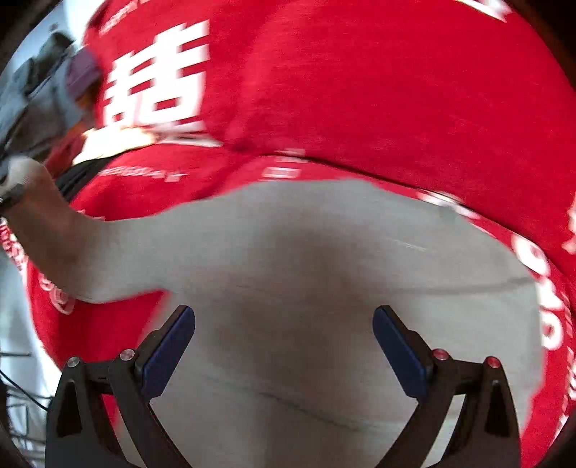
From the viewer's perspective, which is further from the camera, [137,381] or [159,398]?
[159,398]

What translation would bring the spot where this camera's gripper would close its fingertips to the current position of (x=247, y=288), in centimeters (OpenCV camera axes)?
(-3.1, 0.0, 5.6)

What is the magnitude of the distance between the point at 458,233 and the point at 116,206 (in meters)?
0.50

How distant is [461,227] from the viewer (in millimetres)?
211

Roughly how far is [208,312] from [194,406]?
0.08 meters

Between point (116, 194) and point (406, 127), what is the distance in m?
0.45

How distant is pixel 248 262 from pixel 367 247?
0.12 metres

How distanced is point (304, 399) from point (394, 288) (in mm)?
119

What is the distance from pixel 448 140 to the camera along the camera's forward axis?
0.18 meters

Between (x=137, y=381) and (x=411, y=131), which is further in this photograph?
(x=411, y=131)

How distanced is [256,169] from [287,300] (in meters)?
0.23

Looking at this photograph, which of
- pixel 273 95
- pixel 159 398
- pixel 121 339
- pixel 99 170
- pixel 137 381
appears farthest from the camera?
pixel 99 170

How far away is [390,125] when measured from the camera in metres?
0.20

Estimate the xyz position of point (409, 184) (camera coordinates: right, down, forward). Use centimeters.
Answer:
(17.3, -8.4, 25.9)

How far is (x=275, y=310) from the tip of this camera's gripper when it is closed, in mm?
47

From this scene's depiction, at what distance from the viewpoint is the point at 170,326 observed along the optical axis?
8.7 cm

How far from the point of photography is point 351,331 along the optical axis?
6.28 inches

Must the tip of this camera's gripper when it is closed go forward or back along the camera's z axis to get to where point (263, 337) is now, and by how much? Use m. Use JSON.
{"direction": "forward", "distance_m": 0.031}

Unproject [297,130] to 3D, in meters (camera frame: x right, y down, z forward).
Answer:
(0.020, -0.155, 0.268)

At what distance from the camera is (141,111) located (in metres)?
0.34

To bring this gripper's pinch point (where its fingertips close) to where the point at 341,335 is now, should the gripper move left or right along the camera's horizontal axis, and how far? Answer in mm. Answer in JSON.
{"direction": "right", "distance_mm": 45}

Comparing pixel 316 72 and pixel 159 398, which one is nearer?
pixel 159 398

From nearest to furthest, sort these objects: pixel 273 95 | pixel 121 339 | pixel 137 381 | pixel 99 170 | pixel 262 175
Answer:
pixel 137 381
pixel 121 339
pixel 273 95
pixel 262 175
pixel 99 170

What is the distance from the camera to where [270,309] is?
0.17 meters

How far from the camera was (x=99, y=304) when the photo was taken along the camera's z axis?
20.3 cm

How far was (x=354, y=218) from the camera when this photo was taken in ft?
0.75

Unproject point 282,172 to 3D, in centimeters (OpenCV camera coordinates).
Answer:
(0.0, -10.4, 30.5)
